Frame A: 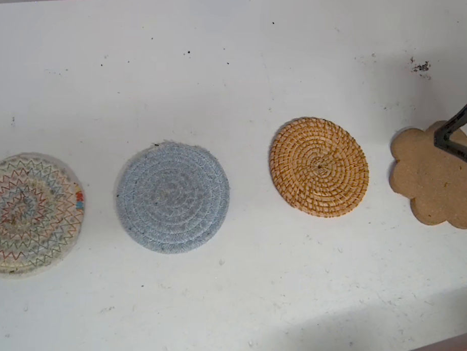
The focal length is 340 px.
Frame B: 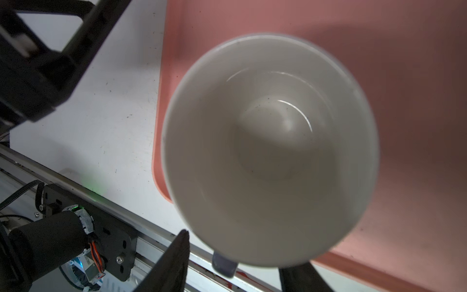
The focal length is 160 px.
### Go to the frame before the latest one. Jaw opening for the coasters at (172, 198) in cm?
My estimate is 10.9 cm.

